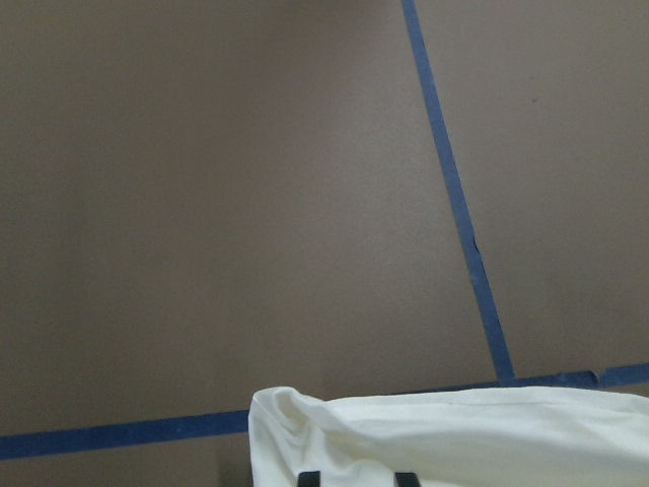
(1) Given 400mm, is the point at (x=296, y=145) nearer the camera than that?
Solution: yes
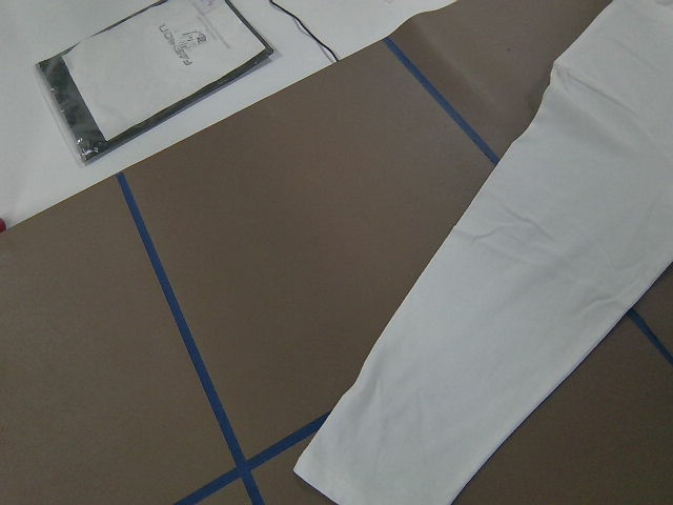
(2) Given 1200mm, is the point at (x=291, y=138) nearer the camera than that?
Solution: yes
